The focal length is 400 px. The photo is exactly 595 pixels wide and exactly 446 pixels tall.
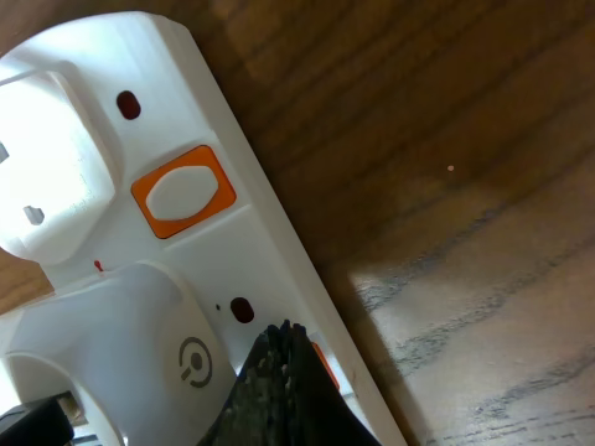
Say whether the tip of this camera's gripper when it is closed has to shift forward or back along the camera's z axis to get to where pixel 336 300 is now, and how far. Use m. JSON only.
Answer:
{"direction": "forward", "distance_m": 0.021}

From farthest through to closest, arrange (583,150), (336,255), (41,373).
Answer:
(336,255)
(583,150)
(41,373)

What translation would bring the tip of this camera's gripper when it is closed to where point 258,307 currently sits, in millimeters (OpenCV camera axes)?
(-1, -14, 3)

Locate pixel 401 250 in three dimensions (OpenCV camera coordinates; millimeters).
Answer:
(27, 7, 107)

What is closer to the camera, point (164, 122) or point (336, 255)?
point (164, 122)

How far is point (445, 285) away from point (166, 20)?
96 millimetres

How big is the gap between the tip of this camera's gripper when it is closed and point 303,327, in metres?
0.013

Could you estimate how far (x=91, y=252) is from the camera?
0.102 meters

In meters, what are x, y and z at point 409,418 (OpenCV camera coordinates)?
(0.033, 0.057, 0.121)

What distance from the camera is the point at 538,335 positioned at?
0.105 m

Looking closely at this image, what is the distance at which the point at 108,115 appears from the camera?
0.091m

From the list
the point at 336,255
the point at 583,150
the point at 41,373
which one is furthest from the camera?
the point at 336,255

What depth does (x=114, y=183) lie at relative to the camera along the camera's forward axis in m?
0.092

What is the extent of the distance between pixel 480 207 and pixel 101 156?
0.091 m

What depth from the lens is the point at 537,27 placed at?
88mm

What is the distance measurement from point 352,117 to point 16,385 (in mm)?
92

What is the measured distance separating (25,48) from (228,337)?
0.084 m

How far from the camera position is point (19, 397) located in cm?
7.0

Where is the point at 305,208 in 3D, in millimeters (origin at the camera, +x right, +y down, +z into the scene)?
(2, -4, 111)

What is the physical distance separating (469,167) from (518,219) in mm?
17

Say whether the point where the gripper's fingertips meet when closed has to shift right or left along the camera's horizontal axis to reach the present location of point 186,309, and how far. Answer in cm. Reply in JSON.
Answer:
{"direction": "left", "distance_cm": 1.8}

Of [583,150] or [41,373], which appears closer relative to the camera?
[41,373]

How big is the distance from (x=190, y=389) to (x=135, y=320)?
1.9cm

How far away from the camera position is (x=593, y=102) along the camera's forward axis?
0.292 ft

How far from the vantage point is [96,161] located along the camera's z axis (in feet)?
0.297

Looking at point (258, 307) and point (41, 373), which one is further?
point (258, 307)

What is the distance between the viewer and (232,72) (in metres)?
0.105
